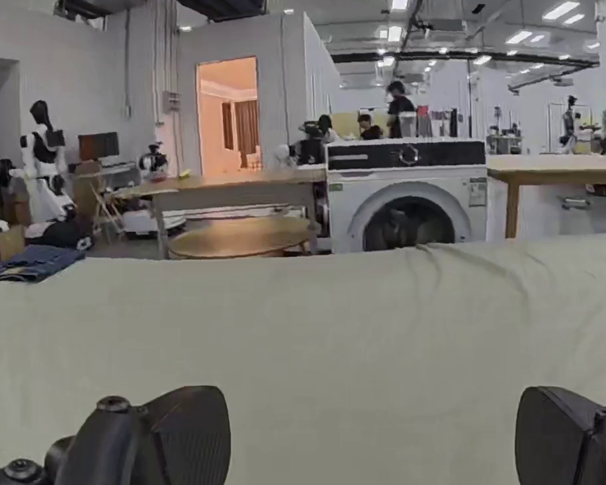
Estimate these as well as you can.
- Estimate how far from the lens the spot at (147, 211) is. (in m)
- 3.775 m
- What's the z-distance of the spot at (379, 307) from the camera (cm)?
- 63.4 cm
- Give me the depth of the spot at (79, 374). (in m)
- 0.487 m
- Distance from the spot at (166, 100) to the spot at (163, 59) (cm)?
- 70.1 cm
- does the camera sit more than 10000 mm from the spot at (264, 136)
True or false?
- False
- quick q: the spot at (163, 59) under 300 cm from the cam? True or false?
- False
